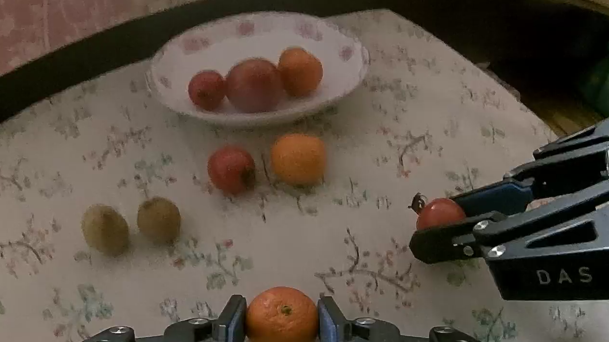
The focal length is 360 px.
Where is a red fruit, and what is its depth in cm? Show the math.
Location: (230, 166)
Opposite edges: (231, 146), (231, 194)
Span in pixels = 194 − 146 = 48 px
Actual span ≈ 2.9 cm
Depth = focal length × actual span ÷ span in pixels = 360 × 2.9 ÷ 48 = 21.8 cm
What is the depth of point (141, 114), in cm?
28.0
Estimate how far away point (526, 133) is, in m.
0.255
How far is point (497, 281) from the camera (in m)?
0.110
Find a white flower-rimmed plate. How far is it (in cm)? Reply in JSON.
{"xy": [219, 45], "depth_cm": 31.8}
